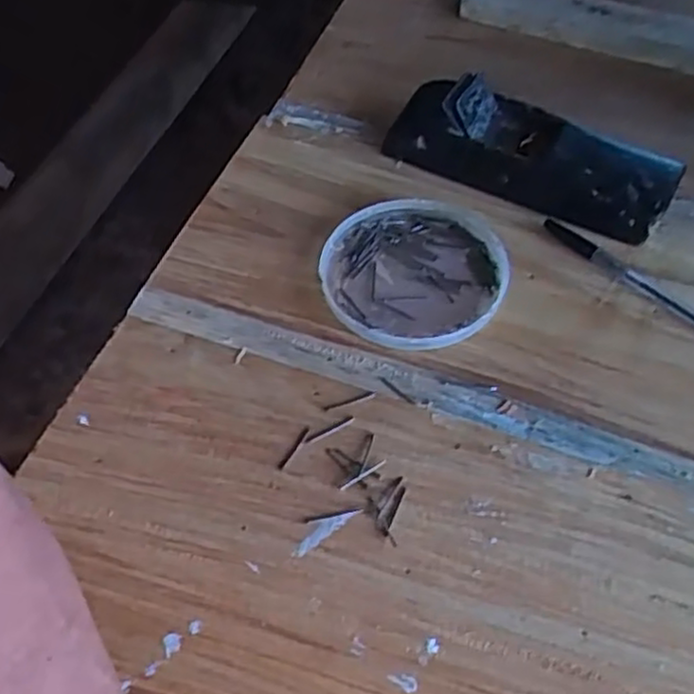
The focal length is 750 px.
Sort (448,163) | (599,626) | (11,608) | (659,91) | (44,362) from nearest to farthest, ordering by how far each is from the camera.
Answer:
1. (11,608)
2. (599,626)
3. (448,163)
4. (659,91)
5. (44,362)

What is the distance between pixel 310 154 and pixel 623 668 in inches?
16.33

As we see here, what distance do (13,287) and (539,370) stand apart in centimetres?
130.7

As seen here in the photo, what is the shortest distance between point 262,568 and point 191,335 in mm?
164

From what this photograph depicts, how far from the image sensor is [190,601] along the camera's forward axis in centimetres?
38.8

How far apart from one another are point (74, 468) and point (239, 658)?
14.7 cm

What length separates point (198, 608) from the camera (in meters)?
0.39

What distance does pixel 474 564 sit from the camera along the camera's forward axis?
1.292 ft

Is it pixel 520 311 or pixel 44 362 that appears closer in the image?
pixel 520 311

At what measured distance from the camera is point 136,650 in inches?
14.71

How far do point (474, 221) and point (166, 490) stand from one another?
0.932ft

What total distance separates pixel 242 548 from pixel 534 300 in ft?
0.81

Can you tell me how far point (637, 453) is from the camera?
0.43 metres

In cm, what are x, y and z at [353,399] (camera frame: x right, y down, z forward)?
(0.4, 3.2, 45.6)

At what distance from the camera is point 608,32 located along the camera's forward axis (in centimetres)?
65.8

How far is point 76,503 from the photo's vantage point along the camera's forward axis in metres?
0.42

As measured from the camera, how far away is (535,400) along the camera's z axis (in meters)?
0.46

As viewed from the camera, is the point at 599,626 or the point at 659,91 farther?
the point at 659,91

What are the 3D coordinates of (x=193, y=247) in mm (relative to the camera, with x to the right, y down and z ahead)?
(-108, -70, 531)

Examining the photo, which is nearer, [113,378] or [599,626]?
[599,626]

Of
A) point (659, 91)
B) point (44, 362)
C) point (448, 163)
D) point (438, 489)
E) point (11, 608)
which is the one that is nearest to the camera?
point (11, 608)

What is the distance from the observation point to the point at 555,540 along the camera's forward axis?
401mm

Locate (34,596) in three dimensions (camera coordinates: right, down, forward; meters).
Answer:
(-0.118, 0.094, 0.284)
